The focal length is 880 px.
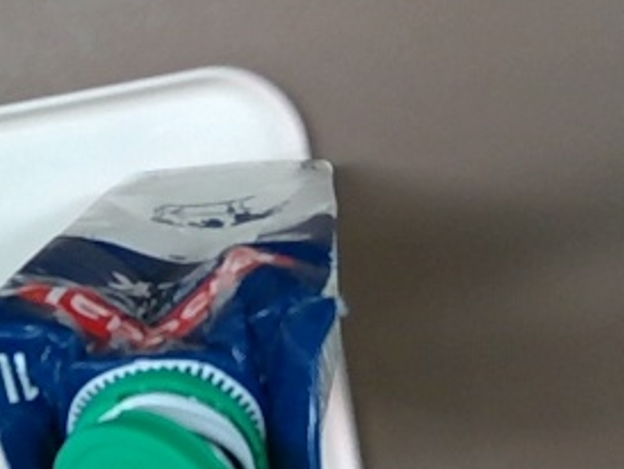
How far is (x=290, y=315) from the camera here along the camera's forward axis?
13.0cm

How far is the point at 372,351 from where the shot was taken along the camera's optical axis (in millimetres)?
360

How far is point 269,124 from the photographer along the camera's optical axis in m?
0.34

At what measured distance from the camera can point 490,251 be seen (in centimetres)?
35.4

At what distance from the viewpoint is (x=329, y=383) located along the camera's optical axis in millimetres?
163

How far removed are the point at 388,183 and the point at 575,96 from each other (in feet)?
0.26

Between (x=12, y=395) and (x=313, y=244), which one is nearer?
(x=12, y=395)

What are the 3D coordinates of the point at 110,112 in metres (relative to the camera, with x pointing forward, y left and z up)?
(0.336, 0.078, 0.047)

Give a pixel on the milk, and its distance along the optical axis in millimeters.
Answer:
(167,458), 119 millimeters

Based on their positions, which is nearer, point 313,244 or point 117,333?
point 117,333

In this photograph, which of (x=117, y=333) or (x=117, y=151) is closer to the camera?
(x=117, y=333)

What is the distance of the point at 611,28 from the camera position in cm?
34.1

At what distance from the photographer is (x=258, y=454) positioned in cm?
12.7

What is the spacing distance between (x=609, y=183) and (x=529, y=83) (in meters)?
0.05

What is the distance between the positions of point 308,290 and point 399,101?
0.22 metres

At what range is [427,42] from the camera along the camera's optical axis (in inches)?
13.42

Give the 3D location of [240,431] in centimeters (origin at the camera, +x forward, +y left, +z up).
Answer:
(12.4, 1.0, -2.8)
